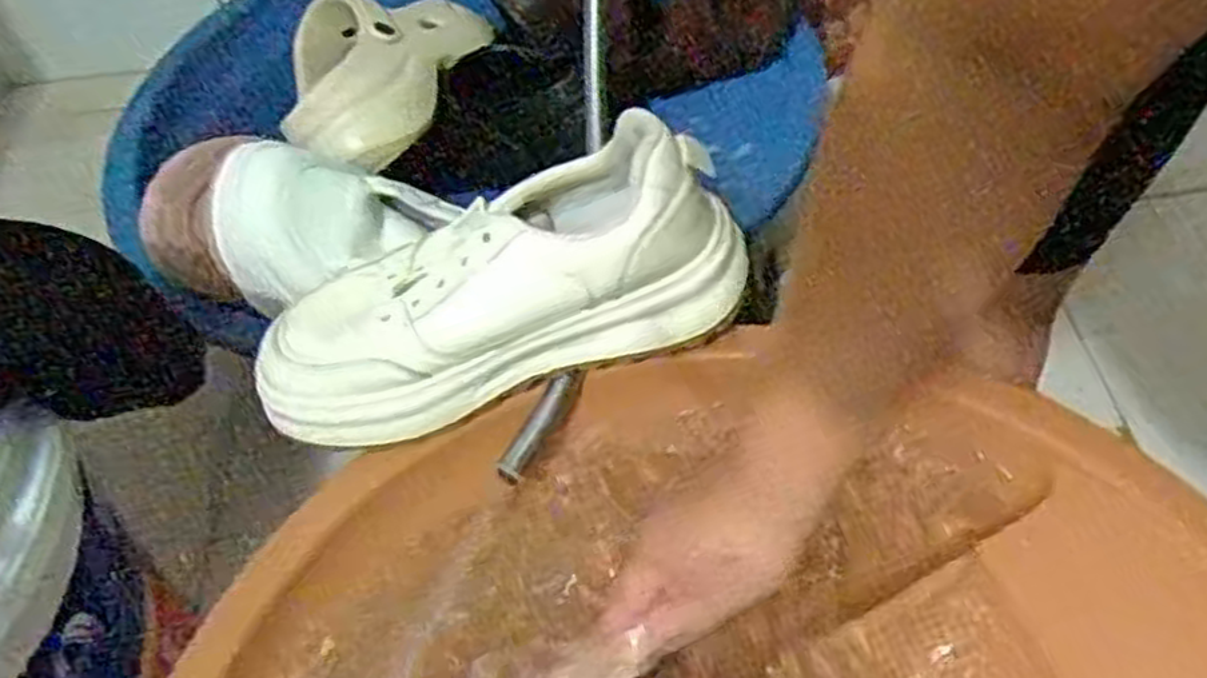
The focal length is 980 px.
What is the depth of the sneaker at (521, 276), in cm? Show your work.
Edge pixels: (273, 425), (713, 171)
Actual span across the view ≈ 24.8 cm
Span in pixels = √((713 - 273)² + (425 - 171)²) = 508 px
Distance from the camera = focal length · actual span / span in pixels = 980 · 24.8 / 508 = 47.8 cm
